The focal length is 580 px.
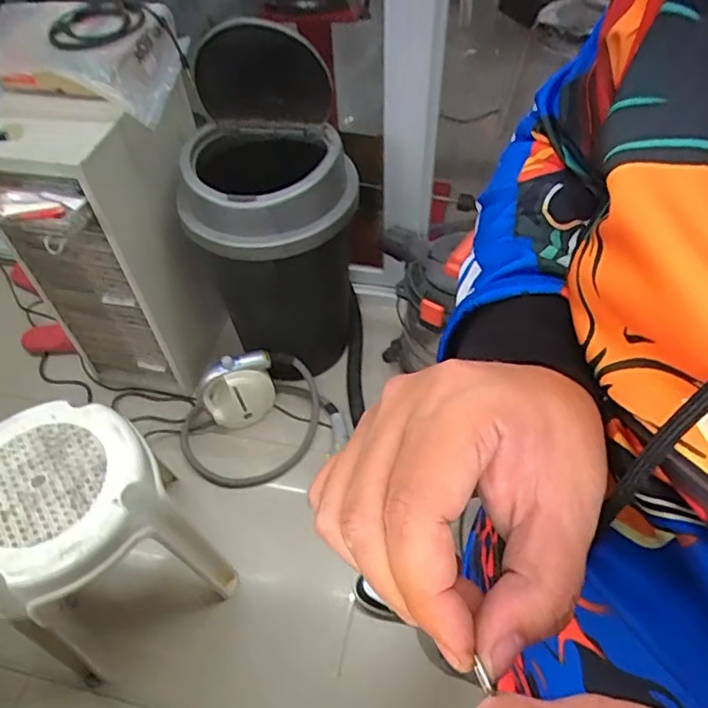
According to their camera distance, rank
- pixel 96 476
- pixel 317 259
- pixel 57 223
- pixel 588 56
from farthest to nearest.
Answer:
pixel 317 259 > pixel 57 223 > pixel 96 476 > pixel 588 56

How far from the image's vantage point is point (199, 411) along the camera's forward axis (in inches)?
55.53

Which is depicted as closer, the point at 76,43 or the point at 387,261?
the point at 76,43

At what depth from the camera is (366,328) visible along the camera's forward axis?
5.170 feet

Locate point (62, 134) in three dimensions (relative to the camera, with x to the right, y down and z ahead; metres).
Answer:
(-0.522, -0.393, 1.030)

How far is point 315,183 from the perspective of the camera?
1081 millimetres

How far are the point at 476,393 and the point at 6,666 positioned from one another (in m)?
1.33

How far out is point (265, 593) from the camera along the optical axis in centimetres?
118.4

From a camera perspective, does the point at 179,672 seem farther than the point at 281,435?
No

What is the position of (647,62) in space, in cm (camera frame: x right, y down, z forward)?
(10.9, -10.8, 22.1)

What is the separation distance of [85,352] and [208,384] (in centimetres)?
37.8

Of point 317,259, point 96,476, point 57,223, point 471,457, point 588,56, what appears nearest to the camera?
point 471,457

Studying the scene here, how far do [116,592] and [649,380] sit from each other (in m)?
1.24

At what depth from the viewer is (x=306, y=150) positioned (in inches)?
50.63

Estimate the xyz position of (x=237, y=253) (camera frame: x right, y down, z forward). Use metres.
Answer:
(-0.225, -0.193, 1.112)

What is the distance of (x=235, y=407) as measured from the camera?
1365 mm

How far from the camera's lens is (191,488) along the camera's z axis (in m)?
1.37

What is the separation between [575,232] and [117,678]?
1158 millimetres

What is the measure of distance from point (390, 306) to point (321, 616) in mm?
821

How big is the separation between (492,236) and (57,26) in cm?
123.5

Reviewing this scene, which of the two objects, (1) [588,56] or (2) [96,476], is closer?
(1) [588,56]

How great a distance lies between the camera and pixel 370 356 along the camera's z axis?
4.899 feet

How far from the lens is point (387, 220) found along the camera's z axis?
138.3cm
